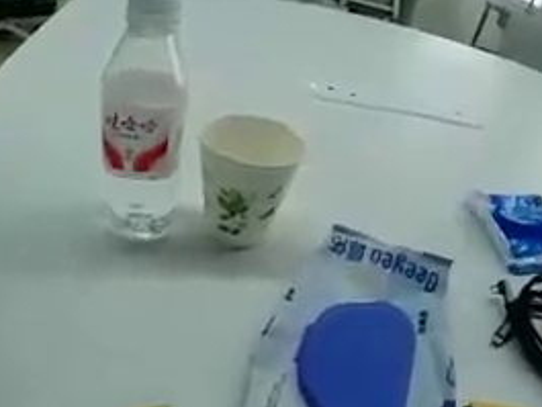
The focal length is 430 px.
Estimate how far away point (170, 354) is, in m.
0.240
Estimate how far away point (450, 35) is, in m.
3.190
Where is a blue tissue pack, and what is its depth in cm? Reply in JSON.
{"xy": [524, 225], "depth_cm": 41.9}
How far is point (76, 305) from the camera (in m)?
0.242
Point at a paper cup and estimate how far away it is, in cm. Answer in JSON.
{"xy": [256, 185], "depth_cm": 28.0}
